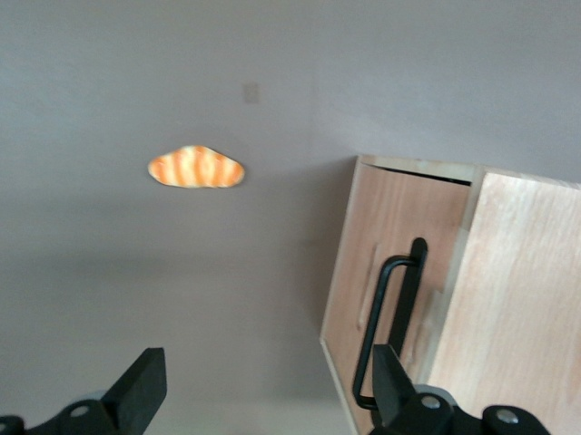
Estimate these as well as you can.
Q1. Before grasping the top drawer at (x=391, y=263), does the gripper need to go left?
1. No 2. Yes
A1. 1

Q2. 0.1 meters forward along the gripper axis — would that still leave it short of the top drawer at (x=391, y=263)?
1. No 2. Yes
A2. 2

